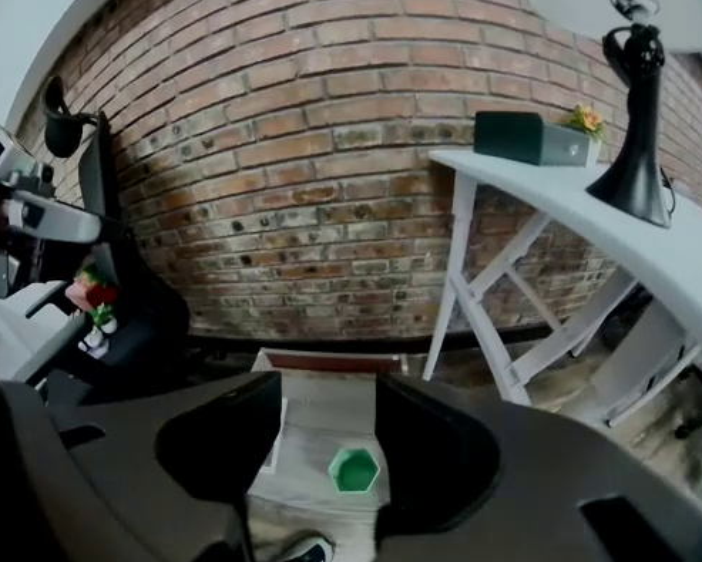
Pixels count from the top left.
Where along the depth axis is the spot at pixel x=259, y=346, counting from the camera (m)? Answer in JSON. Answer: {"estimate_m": 0.891}
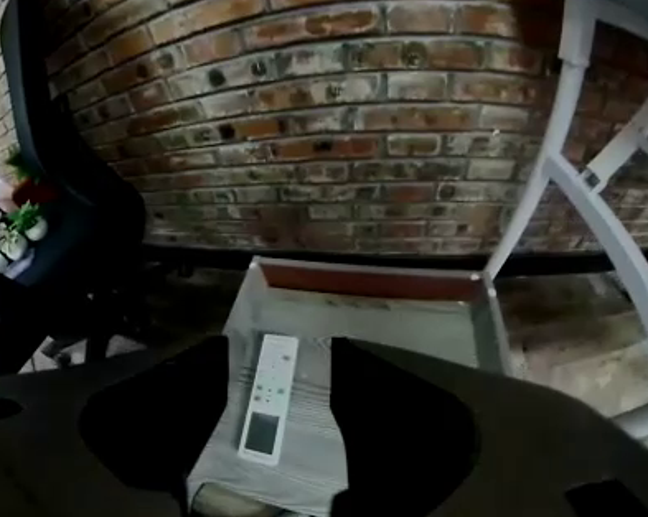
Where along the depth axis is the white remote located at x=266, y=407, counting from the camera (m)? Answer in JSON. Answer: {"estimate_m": 0.271}
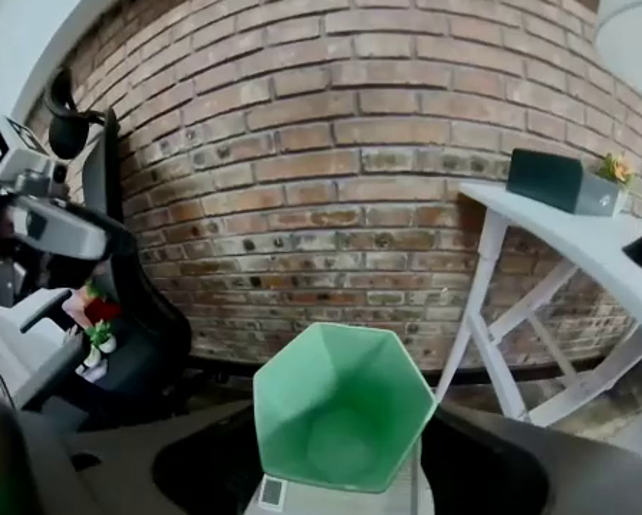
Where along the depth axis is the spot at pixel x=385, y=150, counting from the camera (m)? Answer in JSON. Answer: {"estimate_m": 0.437}
